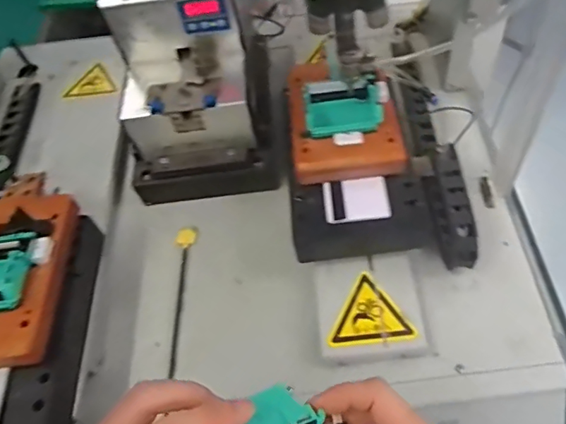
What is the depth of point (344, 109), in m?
0.466
